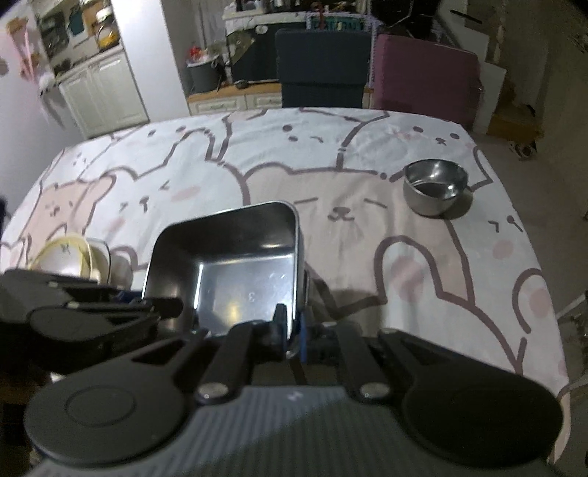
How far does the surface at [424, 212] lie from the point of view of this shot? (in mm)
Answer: 346 mm
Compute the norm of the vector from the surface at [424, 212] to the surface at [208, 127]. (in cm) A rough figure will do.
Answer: 47 cm
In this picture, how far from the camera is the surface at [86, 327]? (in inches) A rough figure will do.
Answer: 4 in
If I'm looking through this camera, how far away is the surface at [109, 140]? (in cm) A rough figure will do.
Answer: 59 cm
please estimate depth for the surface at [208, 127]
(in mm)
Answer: 536 mm
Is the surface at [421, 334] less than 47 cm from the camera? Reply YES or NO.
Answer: YES
